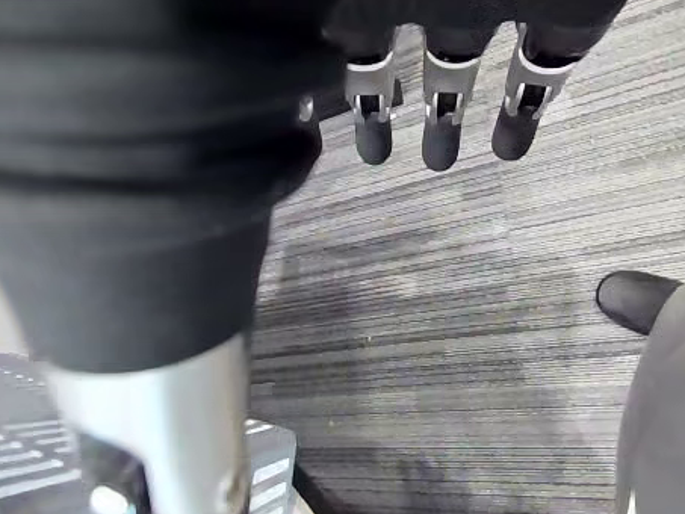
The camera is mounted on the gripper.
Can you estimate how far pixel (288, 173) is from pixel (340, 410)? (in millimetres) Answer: 648 mm
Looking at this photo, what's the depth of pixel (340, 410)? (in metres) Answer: 0.669 m
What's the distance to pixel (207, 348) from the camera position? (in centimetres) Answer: 6.8 cm
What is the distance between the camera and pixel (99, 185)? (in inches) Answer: 2.2 in
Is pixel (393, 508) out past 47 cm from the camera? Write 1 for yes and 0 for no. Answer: 1
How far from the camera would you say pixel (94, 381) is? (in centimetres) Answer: 6.5 cm
